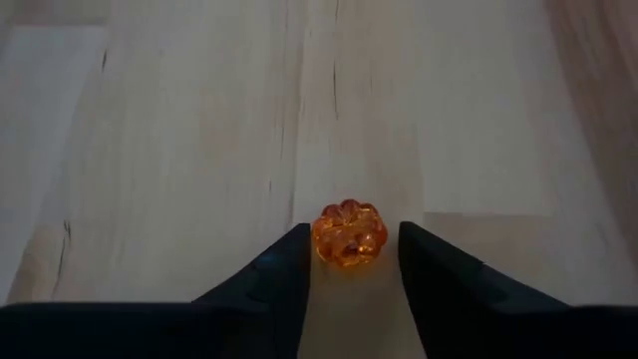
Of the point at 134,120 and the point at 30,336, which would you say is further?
the point at 134,120

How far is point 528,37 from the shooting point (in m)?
0.147

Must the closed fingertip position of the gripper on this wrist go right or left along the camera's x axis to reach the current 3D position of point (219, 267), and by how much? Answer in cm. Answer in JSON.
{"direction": "left", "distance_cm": 4.5}

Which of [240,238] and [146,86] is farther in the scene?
[146,86]

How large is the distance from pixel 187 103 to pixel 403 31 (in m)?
0.101

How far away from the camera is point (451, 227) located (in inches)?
4.53

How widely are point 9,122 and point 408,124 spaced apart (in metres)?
0.163

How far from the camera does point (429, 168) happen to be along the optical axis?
12.3 cm

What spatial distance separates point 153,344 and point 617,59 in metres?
0.197

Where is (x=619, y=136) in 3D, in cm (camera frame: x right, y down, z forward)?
(11.9, -1.8, 12.8)

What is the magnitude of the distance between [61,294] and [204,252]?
0.159 feet

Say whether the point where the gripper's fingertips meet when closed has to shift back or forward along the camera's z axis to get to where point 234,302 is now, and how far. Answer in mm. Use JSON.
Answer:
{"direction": "back", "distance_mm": 52}

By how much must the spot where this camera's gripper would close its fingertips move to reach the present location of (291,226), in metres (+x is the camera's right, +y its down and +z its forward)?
(-0.021, -0.003, 0.006)

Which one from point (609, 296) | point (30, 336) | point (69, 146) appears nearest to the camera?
point (30, 336)

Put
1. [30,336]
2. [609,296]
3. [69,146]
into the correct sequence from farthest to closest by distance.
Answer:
[69,146] → [609,296] → [30,336]

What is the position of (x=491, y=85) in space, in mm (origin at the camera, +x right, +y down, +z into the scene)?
(73, -41, 137)

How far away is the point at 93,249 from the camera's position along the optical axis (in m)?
0.112

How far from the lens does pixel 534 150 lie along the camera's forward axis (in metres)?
0.126

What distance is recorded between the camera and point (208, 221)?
4.57 inches

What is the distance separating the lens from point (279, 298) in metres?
0.063

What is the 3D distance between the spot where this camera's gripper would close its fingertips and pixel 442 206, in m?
0.036

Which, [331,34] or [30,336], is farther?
[331,34]

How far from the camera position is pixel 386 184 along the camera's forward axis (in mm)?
121

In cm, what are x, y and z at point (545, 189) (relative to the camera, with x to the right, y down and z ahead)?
(8.4, 0.3, 12.0)

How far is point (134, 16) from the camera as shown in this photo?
15.2 centimetres

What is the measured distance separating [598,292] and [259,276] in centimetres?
11.4

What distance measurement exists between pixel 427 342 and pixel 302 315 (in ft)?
0.110
